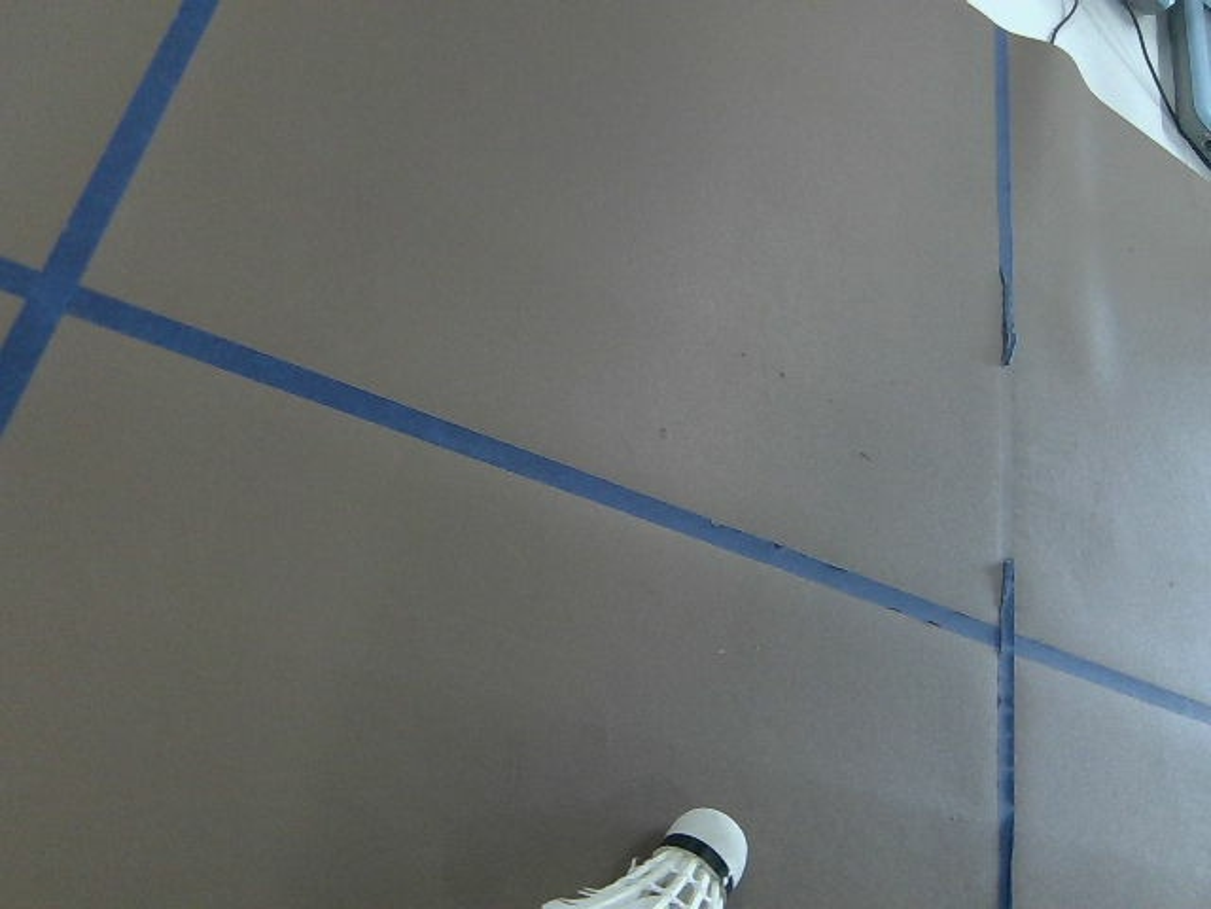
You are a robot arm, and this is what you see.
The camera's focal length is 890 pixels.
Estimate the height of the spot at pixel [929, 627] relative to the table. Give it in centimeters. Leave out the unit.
0.0

